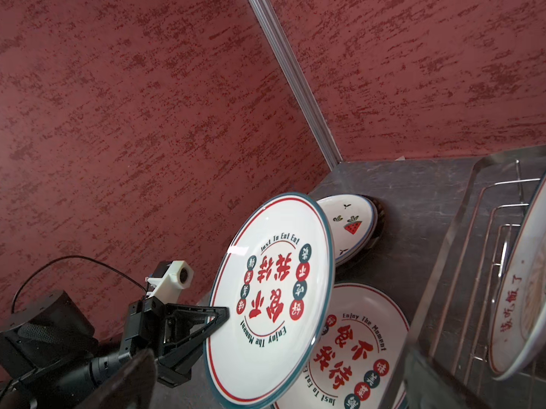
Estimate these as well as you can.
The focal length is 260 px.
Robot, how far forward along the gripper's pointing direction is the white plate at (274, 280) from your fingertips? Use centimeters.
14.8
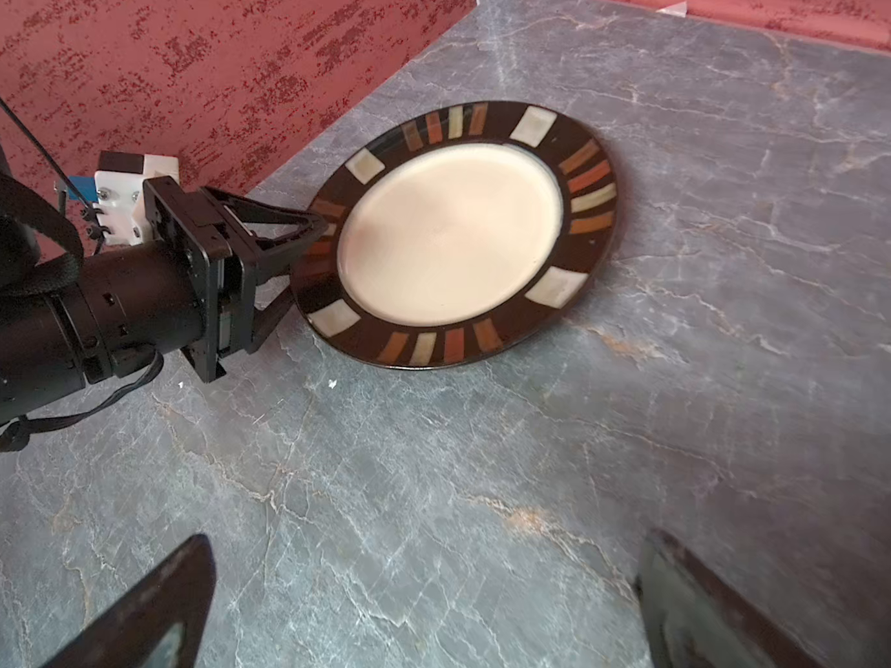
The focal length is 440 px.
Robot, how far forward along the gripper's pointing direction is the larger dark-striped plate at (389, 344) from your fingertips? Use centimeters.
16.6
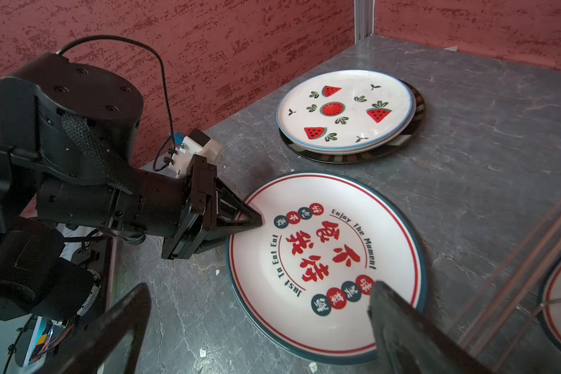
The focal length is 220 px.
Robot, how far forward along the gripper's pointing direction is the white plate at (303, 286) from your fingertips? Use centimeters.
9.9
